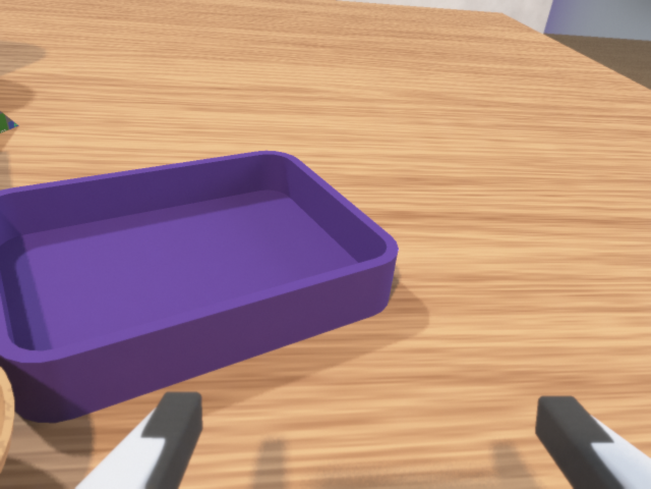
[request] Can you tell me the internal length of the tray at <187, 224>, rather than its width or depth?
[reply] approx. 15.5 cm
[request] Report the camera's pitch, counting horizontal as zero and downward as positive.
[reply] approx. 33°
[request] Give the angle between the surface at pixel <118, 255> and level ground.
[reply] approx. 0°
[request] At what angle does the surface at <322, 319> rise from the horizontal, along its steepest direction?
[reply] approx. 90°
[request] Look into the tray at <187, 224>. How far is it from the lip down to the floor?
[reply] approx. 2.4 cm
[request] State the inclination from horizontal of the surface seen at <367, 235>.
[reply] approx. 90°
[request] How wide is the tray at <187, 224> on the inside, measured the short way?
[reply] approx. 11.6 cm
